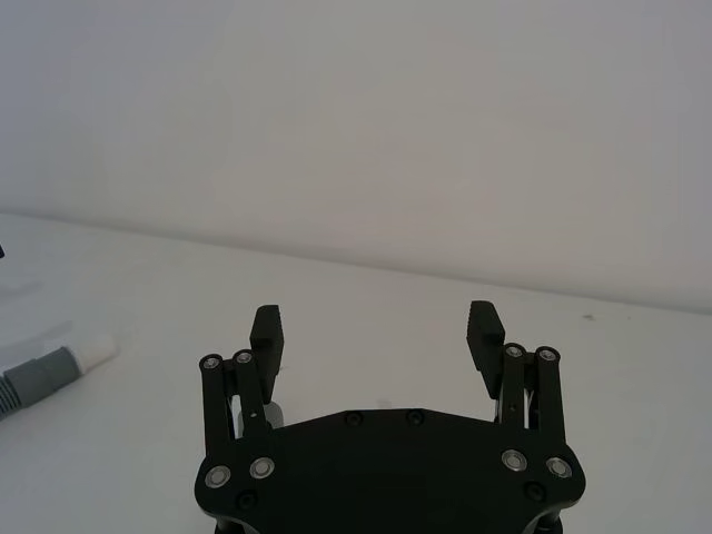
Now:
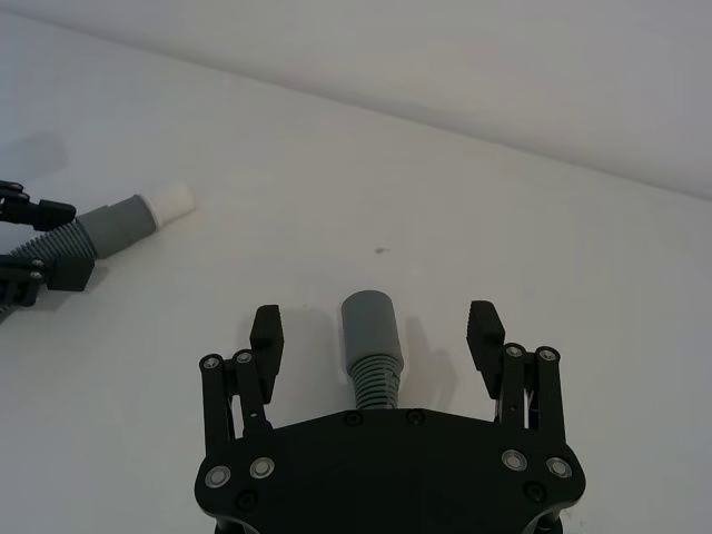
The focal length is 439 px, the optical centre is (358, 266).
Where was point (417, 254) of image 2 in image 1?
[312, 370]
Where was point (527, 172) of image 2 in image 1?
[405, 293]
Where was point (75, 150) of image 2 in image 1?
[9, 315]
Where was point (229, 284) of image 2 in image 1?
[145, 416]
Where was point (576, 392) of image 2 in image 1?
hidden
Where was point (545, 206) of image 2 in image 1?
[420, 318]
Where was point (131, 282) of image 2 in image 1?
[52, 425]
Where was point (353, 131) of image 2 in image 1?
[260, 275]
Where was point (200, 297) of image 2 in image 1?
[117, 431]
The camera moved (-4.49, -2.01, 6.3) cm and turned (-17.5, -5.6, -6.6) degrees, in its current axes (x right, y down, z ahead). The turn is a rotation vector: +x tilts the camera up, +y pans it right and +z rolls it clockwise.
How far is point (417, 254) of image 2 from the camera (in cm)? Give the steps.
Match in image 1: (312, 370)
Lens distortion: small
With the camera's turn undone = (312, 370) rotated by (17.5, 5.6, 6.6) degrees = (352, 231)
Shift in x = 352 − 417 = -65 px
Pixels from centre = 352 − 358 = -6 px
Depth = (focal length × move right − pixels from centre × move ahead) ÷ shift = (439 × (-4.49) − (-6) × 6.3) ÷ (-65) = (-1971.11 − (-37.8)) ÷ (-65) = -1933.31 ÷ (-65) = 29.7 cm
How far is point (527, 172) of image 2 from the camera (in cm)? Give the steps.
Match in image 1: (405, 293)
Lens distortion: small
With the camera's turn undone = (405, 293) rotated by (17.5, 5.6, 6.6) degrees = (456, 164)
Shift in x = 456 − 527 = -71 px
Pixels from centre = 456 − 358 = 98 px
Depth = (focal length × move right − pixels from centre × move ahead) ÷ shift = (439 × (-4.49) − 98 × 6.3) ÷ (-71) = (-1971.11 − 617.4) ÷ (-71) = -2588.51 ÷ (-71) = 36.5 cm
